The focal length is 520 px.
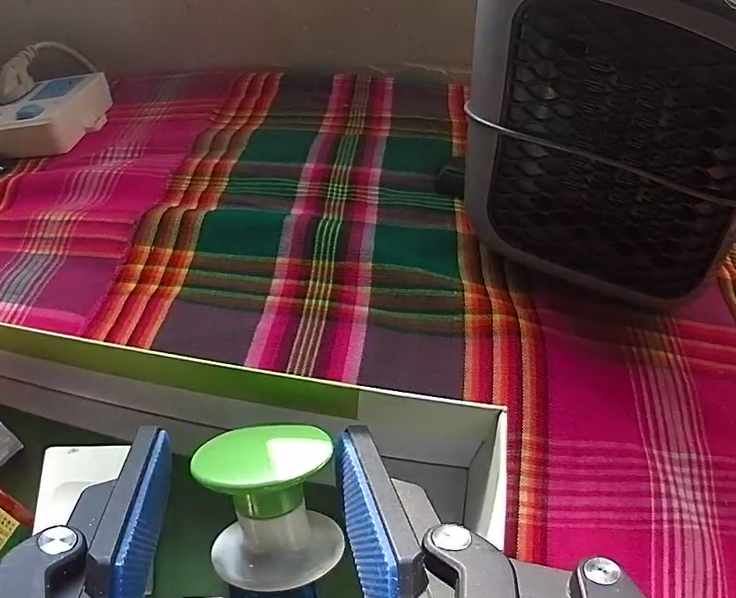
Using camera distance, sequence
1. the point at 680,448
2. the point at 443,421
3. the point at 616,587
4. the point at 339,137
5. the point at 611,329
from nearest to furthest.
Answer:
1. the point at 616,587
2. the point at 443,421
3. the point at 680,448
4. the point at 611,329
5. the point at 339,137

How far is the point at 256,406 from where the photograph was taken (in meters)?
0.137

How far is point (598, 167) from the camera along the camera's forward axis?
16.1cm

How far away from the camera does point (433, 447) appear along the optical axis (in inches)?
5.48

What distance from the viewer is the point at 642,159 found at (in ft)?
0.501

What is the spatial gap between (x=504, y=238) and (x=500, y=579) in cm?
14.3

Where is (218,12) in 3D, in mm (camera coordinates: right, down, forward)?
(-93, -201, 309)

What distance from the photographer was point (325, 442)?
114mm

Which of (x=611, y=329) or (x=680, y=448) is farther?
(x=611, y=329)

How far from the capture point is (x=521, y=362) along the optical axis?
0.582ft

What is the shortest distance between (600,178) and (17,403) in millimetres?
219

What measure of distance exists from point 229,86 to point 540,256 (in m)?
0.242

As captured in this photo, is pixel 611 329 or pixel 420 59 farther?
pixel 420 59

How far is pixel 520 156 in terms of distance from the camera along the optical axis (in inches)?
6.78

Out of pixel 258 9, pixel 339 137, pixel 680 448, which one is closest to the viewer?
pixel 680 448

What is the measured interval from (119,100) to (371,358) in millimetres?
277

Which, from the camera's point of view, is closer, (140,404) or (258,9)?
(140,404)

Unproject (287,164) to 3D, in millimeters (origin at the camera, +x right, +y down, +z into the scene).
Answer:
(-40, -70, 259)

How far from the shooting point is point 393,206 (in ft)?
0.779

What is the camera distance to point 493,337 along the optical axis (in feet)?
0.604

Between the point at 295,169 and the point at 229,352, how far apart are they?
116 millimetres

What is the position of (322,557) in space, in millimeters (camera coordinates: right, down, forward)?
(-8, 61, 112)

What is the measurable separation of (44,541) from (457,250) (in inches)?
7.38
